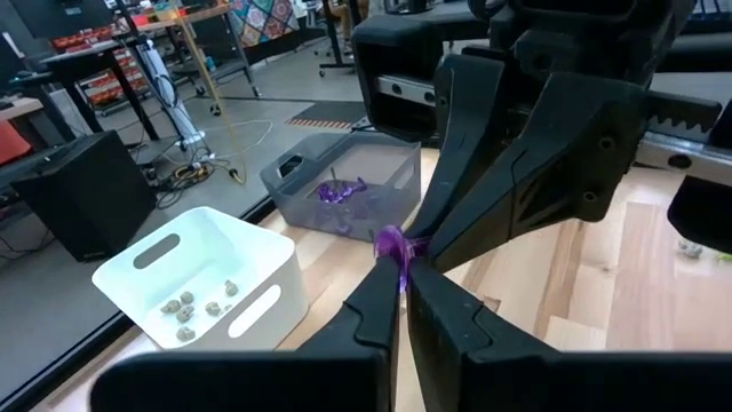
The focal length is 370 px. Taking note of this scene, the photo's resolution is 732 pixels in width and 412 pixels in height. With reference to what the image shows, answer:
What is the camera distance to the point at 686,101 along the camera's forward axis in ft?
0.39

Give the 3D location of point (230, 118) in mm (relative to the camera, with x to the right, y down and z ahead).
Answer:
(-1479, -968, 3934)

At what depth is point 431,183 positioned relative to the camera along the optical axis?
12.9 cm

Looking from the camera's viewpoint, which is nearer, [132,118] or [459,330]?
[459,330]

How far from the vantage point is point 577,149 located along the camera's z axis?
12.8 centimetres

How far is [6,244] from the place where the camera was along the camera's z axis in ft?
8.48

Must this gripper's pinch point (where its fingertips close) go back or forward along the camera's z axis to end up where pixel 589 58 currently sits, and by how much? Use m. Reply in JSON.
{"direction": "forward", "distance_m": 0.024}

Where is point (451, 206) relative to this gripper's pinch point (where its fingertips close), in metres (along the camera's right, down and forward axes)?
(0.018, -0.020, 0.016)

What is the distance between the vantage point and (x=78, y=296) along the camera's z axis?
192.7cm

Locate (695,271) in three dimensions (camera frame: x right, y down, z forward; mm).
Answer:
(298, 57, 334)

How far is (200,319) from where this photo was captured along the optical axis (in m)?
0.40

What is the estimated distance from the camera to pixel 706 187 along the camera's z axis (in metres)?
0.14

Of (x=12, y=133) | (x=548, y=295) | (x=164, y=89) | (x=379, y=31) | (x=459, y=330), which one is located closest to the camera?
(x=459, y=330)

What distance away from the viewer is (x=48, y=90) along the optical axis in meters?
2.66

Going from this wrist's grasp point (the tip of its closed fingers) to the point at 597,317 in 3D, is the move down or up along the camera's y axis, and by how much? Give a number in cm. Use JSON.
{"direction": "down", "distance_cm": 7.4}

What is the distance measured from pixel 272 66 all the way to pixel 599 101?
590.0cm

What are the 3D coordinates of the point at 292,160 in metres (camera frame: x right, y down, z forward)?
(-0.116, -0.073, 0.559)

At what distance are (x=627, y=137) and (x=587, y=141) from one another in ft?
0.04

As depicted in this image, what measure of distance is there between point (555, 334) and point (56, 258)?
9.503 ft

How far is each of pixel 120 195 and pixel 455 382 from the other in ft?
8.88

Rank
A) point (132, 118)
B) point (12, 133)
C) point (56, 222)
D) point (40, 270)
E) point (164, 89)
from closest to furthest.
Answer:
point (56, 222)
point (40, 270)
point (12, 133)
point (164, 89)
point (132, 118)

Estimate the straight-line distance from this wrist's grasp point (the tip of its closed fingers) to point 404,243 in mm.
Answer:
10

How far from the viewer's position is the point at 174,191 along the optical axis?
274.7cm

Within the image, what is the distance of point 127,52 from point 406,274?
4009mm

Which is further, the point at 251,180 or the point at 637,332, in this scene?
the point at 251,180

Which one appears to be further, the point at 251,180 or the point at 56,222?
the point at 251,180

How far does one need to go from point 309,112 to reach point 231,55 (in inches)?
74.52
